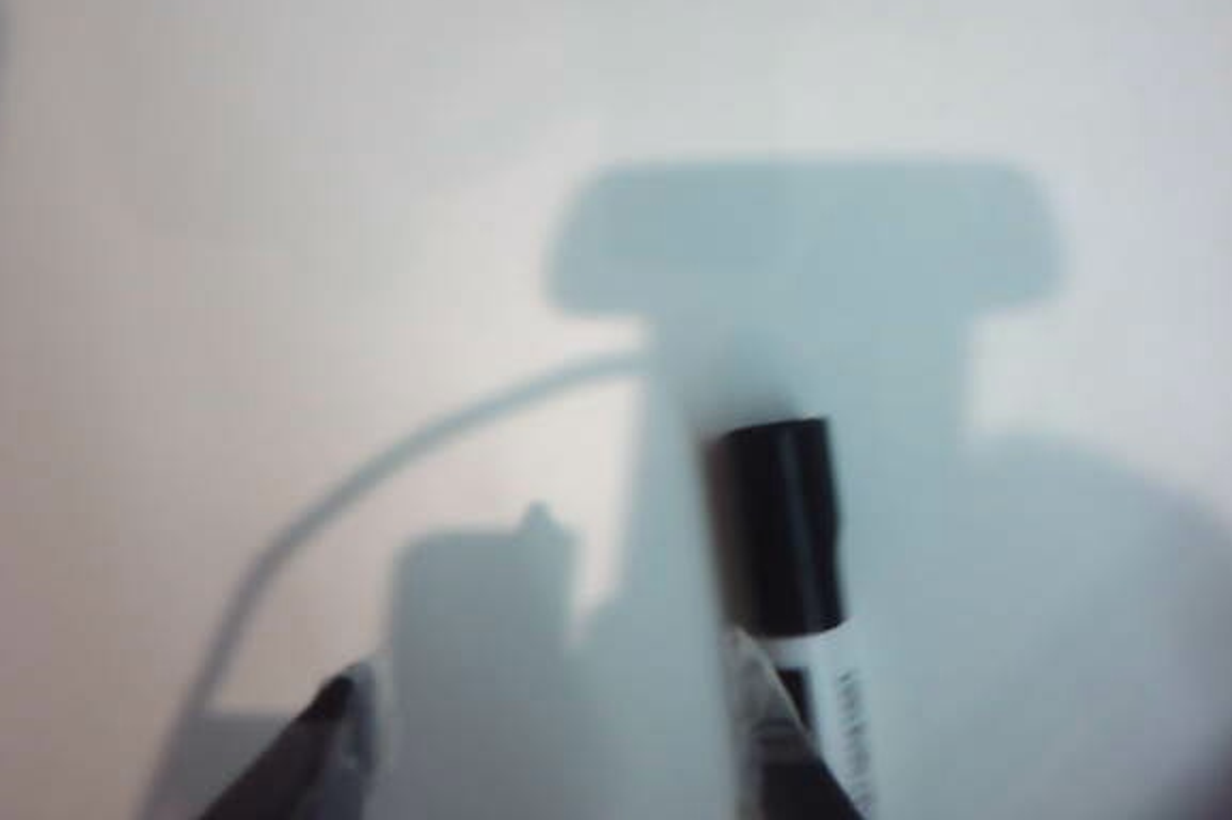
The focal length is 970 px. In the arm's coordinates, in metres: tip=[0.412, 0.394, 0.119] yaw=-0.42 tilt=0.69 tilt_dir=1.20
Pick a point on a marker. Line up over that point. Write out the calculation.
Marker: at (782, 458)
Going straight down, the gripper lands at: (609, 584)
Offset right in the image ≈ 0.028 m
Offset up in the image ≈ 0.021 m
Image right, in the arm's axes = (cos(yaw), sin(yaw)) = (cos(-0.42), sin(-0.42)) = (0.913, -0.408)
Image up, in the arm's axes = (-sin(yaw), cos(yaw)) = (0.408, 0.913)
Move = offset right × image right + offset up × image up = 0.028 × (0.913, -0.408) + 0.021 × (0.408, 0.913) = (0.034, 0.008) m
New position = tip + move = (0.412, 0.394) + (0.034, 0.008) = (0.446, 0.402) m
Distance to move = √(0.034² + 0.008²) = 0.035 m
Already lined up (within 0.02 m)? 0.035 ≥ 0.02, so no
